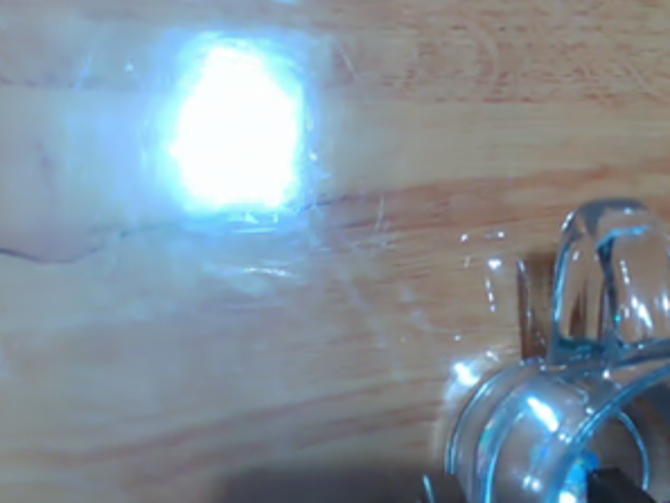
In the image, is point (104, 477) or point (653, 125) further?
point (653, 125)

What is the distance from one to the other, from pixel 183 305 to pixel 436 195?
0.091 meters

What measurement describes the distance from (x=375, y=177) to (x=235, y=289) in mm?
59

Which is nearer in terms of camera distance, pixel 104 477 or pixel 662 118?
pixel 104 477

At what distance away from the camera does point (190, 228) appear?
0.330 metres

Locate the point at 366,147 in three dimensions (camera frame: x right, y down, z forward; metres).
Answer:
(0.010, -0.034, 0.337)

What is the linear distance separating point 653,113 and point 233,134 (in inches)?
5.61

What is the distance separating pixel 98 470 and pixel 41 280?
0.205ft

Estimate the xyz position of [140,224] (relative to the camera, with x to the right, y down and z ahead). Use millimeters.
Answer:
(-62, -9, 329)

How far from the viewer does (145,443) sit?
0.326 meters

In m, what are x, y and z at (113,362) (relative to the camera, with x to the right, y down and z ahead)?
(-0.070, 0.035, 0.326)

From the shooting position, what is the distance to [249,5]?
335 millimetres

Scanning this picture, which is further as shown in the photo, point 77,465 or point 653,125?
point 653,125

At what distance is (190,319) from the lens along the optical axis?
1.079 ft

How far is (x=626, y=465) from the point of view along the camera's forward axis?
31.0 centimetres

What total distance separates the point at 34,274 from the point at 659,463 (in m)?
0.202

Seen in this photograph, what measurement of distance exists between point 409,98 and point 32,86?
0.121 meters

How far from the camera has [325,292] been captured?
13.12 inches

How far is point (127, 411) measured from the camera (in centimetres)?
32.6

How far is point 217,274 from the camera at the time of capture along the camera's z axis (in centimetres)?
33.0

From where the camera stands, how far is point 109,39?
1.084ft
